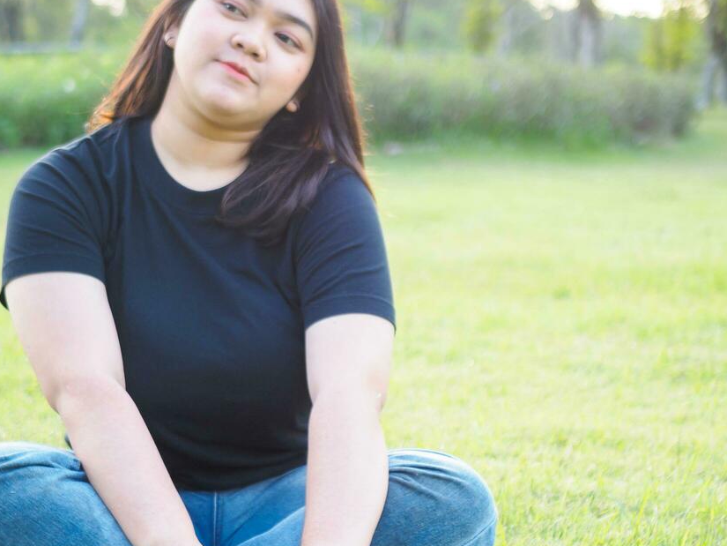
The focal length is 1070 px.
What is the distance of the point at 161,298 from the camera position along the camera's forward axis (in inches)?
78.6

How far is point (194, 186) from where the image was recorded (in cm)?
209

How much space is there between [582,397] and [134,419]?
2206mm

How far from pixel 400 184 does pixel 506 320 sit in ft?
17.0

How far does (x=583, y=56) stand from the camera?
23.0 meters

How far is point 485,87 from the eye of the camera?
551 inches

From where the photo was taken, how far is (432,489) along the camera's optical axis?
191 cm

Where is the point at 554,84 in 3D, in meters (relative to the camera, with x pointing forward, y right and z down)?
(14.70, 2.60, -2.56)

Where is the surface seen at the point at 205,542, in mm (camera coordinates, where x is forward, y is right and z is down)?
(2017, -300, 511)

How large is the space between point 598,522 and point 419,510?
80 cm

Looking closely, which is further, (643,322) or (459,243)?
(459,243)

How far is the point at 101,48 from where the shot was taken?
16.7 m

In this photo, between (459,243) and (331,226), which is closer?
(331,226)

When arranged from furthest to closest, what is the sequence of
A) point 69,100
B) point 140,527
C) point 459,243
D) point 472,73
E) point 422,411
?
point 472,73, point 69,100, point 459,243, point 422,411, point 140,527

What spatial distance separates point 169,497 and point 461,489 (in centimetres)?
53

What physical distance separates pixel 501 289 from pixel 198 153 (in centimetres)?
358

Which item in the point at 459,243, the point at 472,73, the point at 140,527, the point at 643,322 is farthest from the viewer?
the point at 472,73

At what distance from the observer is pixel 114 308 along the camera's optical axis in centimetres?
202

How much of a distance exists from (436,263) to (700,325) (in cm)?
181

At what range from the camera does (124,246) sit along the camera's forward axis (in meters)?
2.03

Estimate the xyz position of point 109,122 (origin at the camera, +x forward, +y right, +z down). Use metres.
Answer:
(2.27, -0.54, -0.32)

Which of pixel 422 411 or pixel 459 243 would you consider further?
pixel 459 243

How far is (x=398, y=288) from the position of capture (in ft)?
18.0
